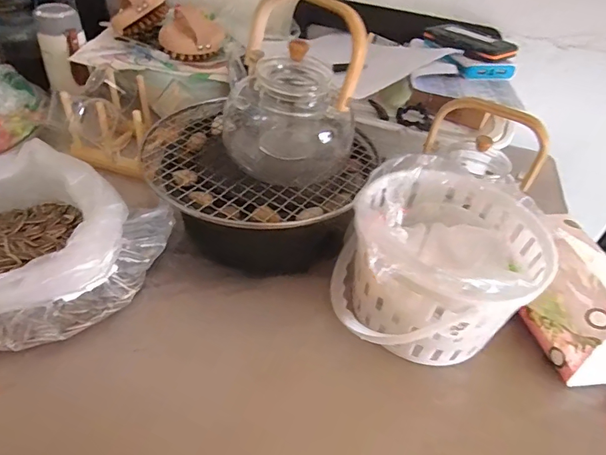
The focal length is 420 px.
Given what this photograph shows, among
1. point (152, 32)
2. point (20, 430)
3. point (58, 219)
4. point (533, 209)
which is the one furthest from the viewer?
point (152, 32)

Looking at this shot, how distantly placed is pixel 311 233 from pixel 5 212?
339 mm

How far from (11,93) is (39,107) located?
0.284 feet

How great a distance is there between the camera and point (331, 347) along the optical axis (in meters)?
0.42

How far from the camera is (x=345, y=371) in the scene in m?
0.41

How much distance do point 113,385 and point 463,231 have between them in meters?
0.35

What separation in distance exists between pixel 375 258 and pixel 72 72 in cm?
63.9

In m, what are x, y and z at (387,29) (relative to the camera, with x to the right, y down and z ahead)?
(0.239, -0.559, 1.192)

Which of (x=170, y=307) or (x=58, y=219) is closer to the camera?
(x=170, y=307)

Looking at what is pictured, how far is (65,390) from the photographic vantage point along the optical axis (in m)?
0.35

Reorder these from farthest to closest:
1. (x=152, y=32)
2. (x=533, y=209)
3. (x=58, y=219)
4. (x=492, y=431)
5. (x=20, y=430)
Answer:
1. (x=152, y=32)
2. (x=58, y=219)
3. (x=533, y=209)
4. (x=492, y=431)
5. (x=20, y=430)

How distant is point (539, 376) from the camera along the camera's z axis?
0.42 m

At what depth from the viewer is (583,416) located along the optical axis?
38.5cm

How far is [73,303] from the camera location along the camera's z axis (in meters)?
0.39

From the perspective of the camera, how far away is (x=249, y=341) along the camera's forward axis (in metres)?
0.41

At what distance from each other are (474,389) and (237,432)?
22.6cm

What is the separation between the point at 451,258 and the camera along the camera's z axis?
1.299ft

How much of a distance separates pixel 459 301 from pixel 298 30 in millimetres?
671

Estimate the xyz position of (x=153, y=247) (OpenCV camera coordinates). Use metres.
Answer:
(-0.161, 0.021, 0.453)

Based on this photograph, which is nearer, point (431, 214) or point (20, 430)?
point (20, 430)

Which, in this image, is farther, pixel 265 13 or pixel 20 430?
pixel 265 13

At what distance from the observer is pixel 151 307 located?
0.42m

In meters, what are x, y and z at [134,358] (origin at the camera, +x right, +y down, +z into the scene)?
(-0.151, 0.117, 0.378)
